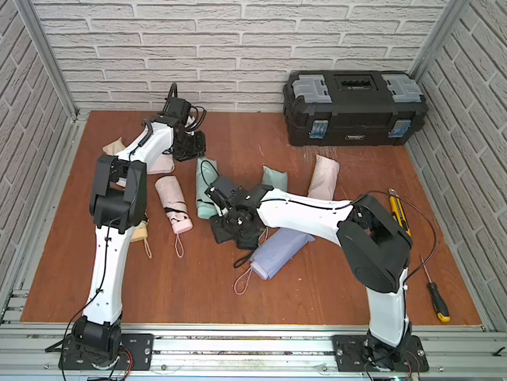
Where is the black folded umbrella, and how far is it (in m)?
(240, 262), 0.884 m
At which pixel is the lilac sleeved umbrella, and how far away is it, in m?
(281, 246), 0.889 m
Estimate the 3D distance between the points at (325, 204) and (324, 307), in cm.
39.6
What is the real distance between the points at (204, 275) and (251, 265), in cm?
12.3
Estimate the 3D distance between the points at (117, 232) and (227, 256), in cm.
36.6
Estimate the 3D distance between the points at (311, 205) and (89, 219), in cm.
41.1
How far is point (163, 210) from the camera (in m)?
0.968
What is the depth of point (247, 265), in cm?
88.0
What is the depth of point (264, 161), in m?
1.103
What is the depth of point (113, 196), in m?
0.638
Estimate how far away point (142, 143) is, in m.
0.692
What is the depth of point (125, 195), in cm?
63.9
